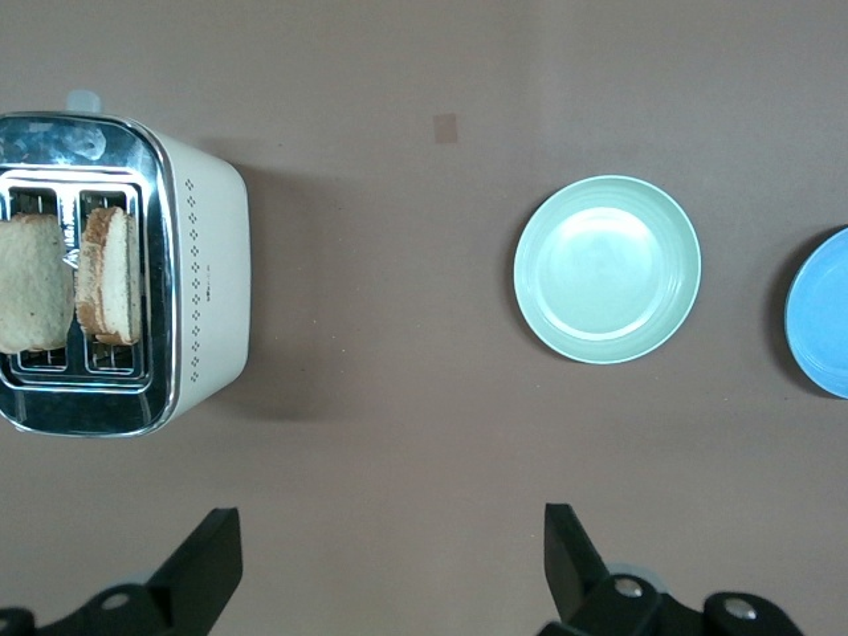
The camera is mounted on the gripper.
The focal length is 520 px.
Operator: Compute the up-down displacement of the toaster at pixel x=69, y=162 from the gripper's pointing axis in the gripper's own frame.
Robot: 0.162 metres up
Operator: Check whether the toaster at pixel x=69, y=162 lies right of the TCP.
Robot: no
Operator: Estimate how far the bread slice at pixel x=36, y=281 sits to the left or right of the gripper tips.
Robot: 0.284 metres to the left
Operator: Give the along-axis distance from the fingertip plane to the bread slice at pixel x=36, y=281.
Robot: around 0.224 metres
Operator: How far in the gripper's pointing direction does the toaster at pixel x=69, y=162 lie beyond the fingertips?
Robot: around 0.222 metres
